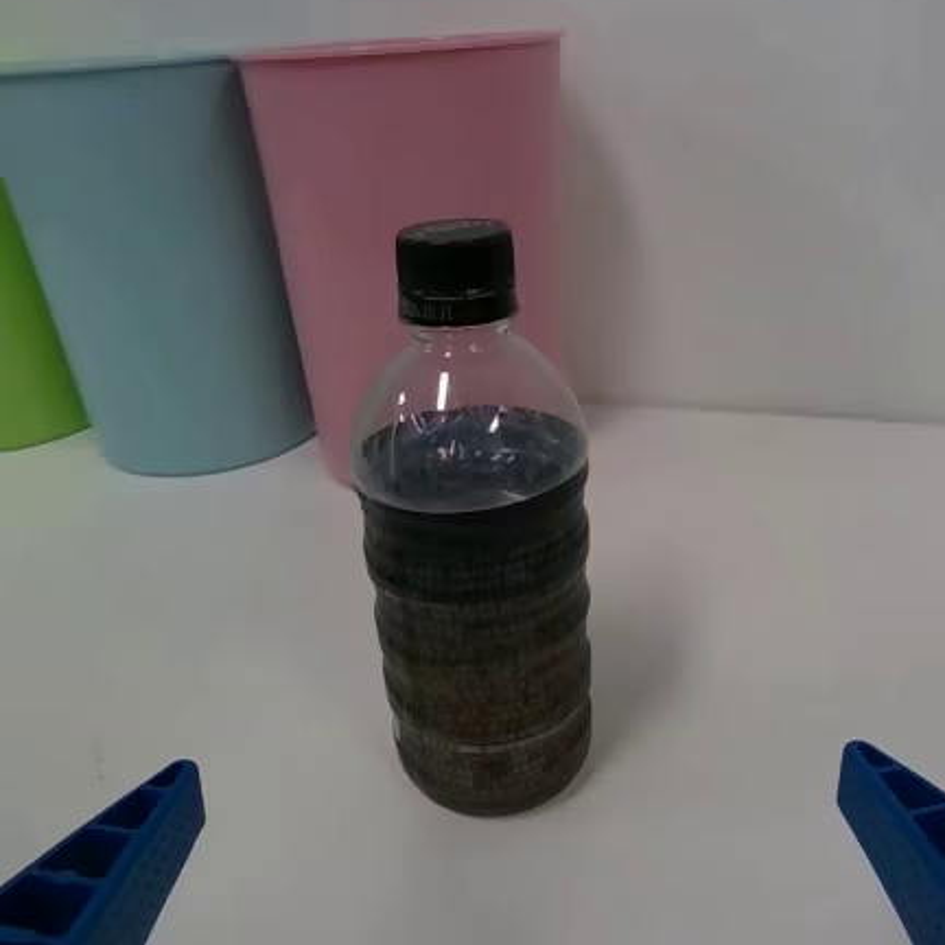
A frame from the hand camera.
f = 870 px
<question>How far back from the lens is the PET bottle, in meters? Roughly is fine.</question>
<answer>0.23</answer>
<question>How far back from the lens is the pink bin, in meters? Roughly is fine.</question>
<answer>0.39</answer>
<question>Does the PET bottle measure less than 0.09 meters from side to side?</question>
<answer>Yep.</answer>
<question>How far is the pink bin at pixel x=436, y=197 away from the PET bottle at pixel x=473, y=547, in meters? Roughly is fine.</question>
<answer>0.23</answer>
